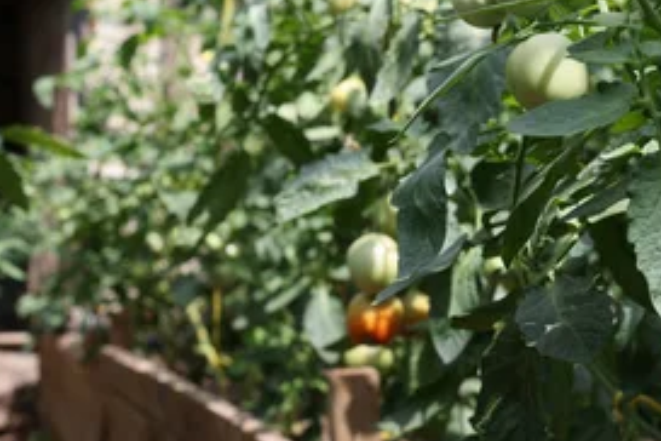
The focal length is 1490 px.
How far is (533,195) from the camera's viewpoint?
2.85 ft

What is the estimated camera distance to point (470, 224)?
1.42 m

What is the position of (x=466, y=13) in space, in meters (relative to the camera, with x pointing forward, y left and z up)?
(0.95, -0.09, 0.13)

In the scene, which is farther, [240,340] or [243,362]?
[240,340]

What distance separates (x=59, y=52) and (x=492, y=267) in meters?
5.40

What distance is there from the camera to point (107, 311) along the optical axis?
4020 mm

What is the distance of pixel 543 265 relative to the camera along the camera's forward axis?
1.18 m

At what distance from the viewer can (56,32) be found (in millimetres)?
6714

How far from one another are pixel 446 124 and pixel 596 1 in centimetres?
13

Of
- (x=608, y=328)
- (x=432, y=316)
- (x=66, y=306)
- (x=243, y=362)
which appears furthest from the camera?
(x=66, y=306)

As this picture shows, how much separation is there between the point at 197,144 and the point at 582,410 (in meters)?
1.41

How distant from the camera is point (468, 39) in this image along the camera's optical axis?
1.35 m

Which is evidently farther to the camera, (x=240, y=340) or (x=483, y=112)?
(x=240, y=340)

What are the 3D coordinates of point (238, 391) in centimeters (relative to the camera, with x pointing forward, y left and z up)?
(332, 20, -38)

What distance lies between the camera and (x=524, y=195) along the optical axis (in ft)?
2.92

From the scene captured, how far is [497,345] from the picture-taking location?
1007mm

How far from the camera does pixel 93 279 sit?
3.79 m

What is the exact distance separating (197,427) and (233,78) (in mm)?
1147

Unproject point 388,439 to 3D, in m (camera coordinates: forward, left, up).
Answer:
(2.20, -0.09, -0.32)

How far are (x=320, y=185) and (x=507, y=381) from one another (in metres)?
0.36

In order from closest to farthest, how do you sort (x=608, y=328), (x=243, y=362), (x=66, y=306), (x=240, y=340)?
(x=608, y=328)
(x=243, y=362)
(x=240, y=340)
(x=66, y=306)

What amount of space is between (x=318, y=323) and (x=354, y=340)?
10.8 inches

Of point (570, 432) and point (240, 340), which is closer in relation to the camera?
point (570, 432)
